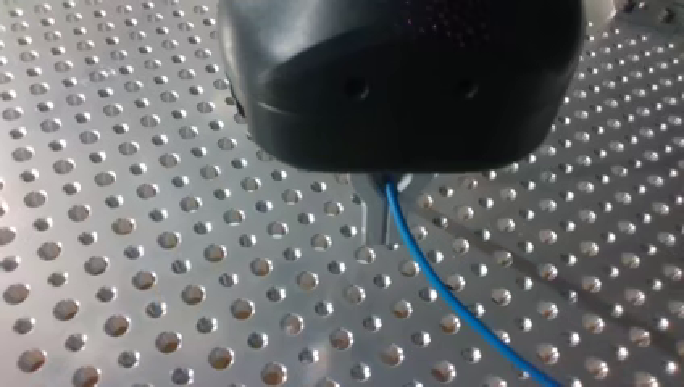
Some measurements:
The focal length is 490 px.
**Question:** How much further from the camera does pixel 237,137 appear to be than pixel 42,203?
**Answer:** 4 centimeters

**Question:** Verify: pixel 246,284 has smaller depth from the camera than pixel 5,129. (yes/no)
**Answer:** yes

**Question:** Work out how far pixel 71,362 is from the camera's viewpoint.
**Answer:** 17 centimeters

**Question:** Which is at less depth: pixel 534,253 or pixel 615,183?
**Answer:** pixel 534,253

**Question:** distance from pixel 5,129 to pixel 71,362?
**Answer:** 12 centimeters

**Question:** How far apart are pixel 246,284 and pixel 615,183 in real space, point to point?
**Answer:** 20 centimeters

